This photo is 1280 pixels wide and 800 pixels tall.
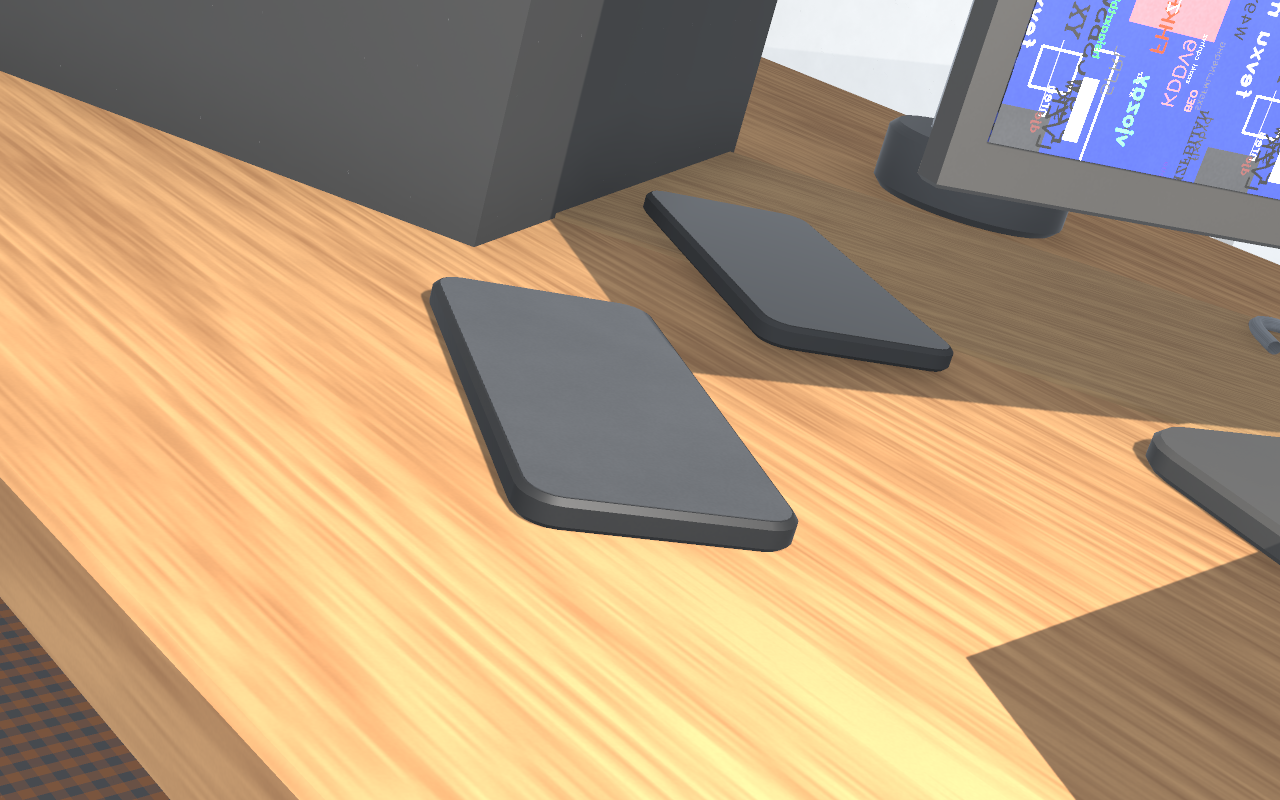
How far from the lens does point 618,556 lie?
1.123ft

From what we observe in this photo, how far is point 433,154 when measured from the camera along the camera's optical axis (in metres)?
0.525

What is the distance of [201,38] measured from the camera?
21.49 inches

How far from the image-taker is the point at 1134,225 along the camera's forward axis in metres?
0.913

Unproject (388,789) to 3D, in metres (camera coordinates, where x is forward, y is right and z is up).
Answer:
(0.246, -0.040, -0.062)

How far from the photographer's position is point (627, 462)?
1.216 ft

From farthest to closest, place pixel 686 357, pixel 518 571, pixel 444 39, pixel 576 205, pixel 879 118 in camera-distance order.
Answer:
1. pixel 879 118
2. pixel 576 205
3. pixel 444 39
4. pixel 686 357
5. pixel 518 571

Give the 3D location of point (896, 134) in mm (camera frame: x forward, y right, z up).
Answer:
(803, 133, 137)

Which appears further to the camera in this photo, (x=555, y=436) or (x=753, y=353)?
(x=753, y=353)

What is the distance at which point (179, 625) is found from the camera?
0.896 ft

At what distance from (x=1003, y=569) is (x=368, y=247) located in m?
0.228

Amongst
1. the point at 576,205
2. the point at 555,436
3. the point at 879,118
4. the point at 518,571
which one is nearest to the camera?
the point at 518,571

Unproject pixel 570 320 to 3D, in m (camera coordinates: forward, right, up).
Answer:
(0.457, -0.020, 0.023)

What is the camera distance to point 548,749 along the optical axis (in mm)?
267

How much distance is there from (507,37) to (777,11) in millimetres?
3523

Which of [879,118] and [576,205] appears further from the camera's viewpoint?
[879,118]

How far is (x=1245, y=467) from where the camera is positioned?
49.0 centimetres

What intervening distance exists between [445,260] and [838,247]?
21.3cm

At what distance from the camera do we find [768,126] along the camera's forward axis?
35.49 inches

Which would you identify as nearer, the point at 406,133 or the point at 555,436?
the point at 555,436

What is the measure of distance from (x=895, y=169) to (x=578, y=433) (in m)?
0.464

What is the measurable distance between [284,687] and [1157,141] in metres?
0.223

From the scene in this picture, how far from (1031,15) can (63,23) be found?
1.257 ft
